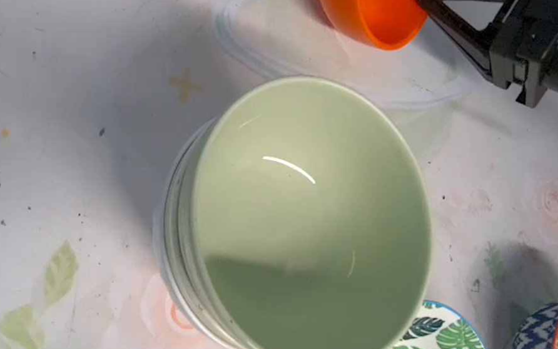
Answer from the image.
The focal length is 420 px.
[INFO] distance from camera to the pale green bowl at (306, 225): 22.9 cm
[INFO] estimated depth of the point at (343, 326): 19.4 cm
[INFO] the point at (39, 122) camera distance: 21.9 cm
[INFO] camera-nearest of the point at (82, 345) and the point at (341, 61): the point at (82, 345)
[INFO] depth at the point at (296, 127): 21.1 cm
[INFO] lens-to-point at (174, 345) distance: 23.9 cm
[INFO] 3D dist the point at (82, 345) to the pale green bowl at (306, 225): 13.5 cm
